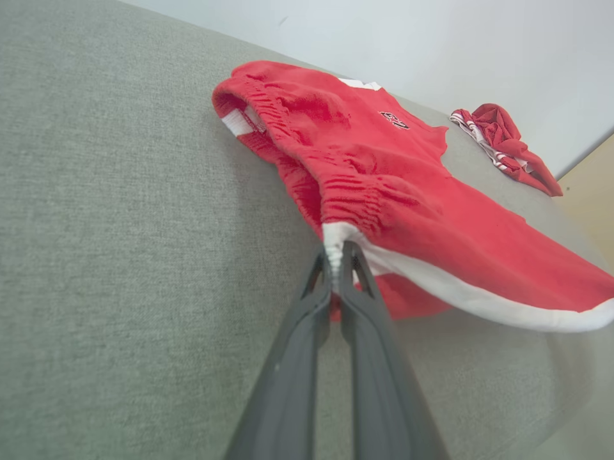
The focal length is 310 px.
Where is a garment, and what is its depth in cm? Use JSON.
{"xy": [488, 125], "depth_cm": 52.6}
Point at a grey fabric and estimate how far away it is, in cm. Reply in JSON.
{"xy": [119, 241], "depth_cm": 14.2}
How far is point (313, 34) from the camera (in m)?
0.557
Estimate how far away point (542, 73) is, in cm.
81.6
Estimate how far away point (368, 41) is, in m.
0.599
